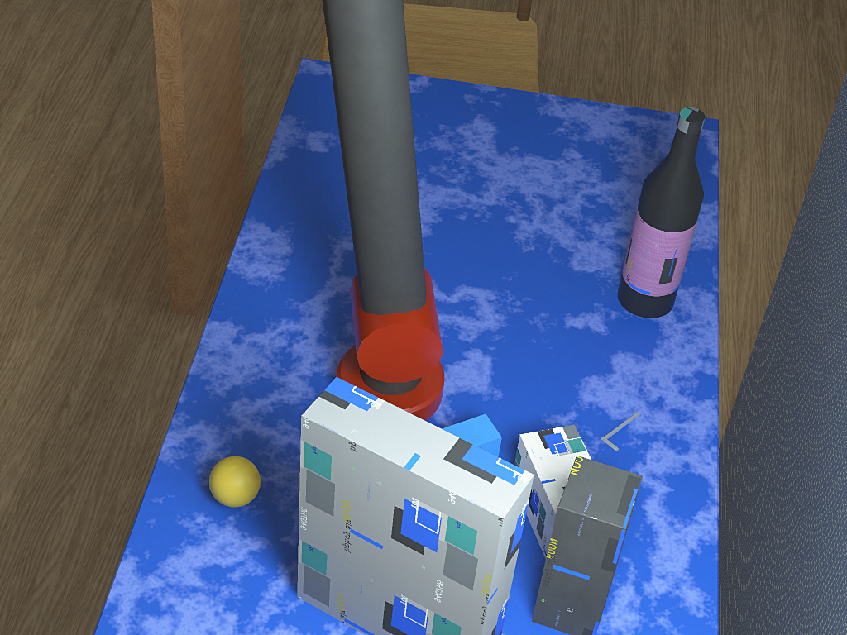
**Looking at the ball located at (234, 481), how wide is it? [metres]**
0.06 metres

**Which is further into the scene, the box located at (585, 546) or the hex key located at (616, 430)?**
the hex key

